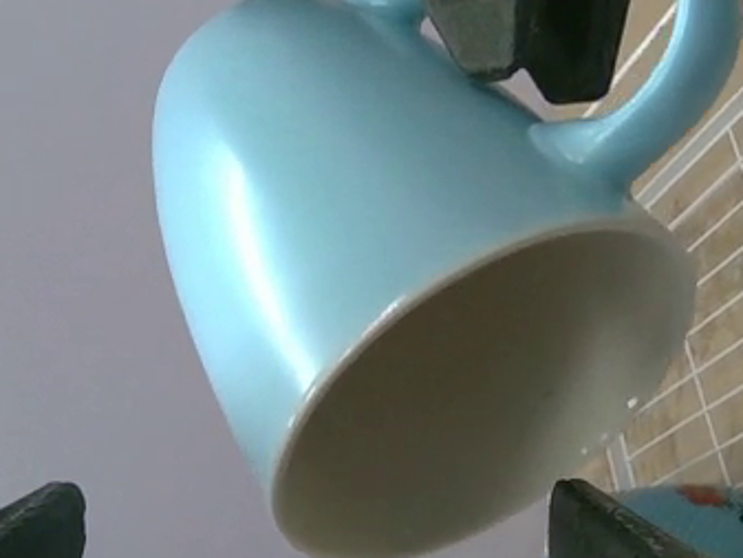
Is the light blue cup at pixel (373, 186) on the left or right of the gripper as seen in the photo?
right
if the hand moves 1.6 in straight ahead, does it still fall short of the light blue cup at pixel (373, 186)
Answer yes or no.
no
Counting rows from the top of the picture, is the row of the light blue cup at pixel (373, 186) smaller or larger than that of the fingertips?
smaller
